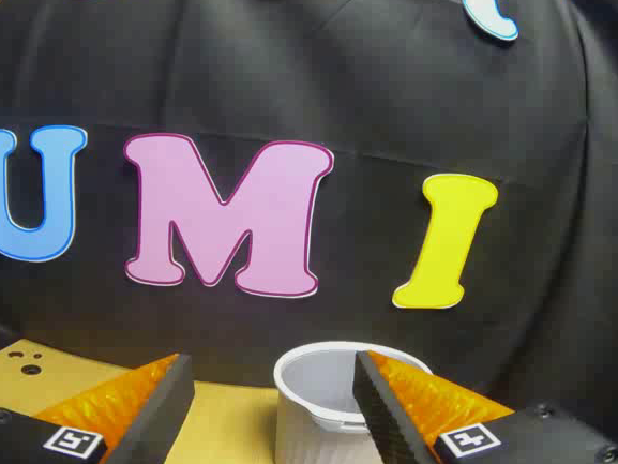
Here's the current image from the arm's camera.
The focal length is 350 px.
The spot at (508, 266) is at a depth of 0.62m.
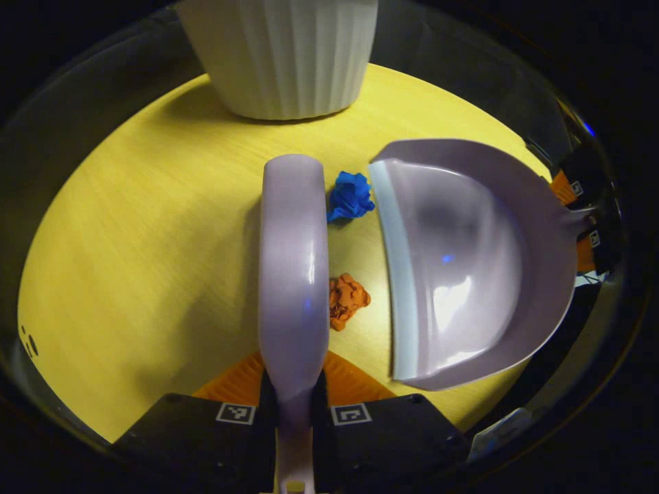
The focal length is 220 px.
The spot at (322, 394) is at a depth of 0.08m.
